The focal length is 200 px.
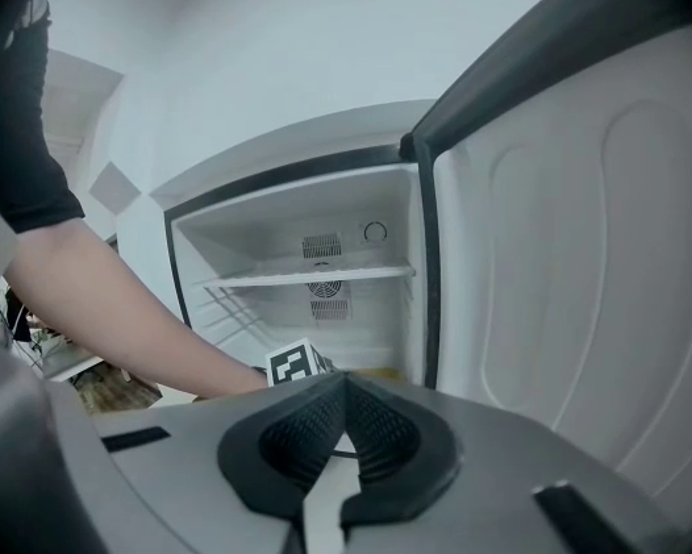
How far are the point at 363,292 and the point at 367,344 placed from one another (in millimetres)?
129

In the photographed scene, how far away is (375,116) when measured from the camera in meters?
0.441

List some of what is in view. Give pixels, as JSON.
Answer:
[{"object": "wire shelf", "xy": [313, 275]}]

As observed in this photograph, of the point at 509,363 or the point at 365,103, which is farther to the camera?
the point at 365,103

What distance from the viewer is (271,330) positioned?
1.642 ft

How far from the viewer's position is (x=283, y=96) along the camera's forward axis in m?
0.427

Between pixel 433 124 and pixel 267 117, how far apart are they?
0.560m

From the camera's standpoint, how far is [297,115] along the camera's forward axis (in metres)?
0.433

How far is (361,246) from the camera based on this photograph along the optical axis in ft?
1.359

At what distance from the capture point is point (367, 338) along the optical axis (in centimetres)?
45.8

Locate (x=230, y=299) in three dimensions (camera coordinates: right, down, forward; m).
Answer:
(-0.242, 0.047, 0.385)

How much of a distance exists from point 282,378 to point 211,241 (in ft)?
0.946

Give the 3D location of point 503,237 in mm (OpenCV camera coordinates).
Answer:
(79, -20, 84)

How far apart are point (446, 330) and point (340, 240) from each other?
1.075 ft

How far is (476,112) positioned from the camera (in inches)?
2.90

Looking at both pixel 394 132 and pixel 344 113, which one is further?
pixel 394 132

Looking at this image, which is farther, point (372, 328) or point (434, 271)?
point (372, 328)

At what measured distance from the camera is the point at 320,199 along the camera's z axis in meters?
0.267
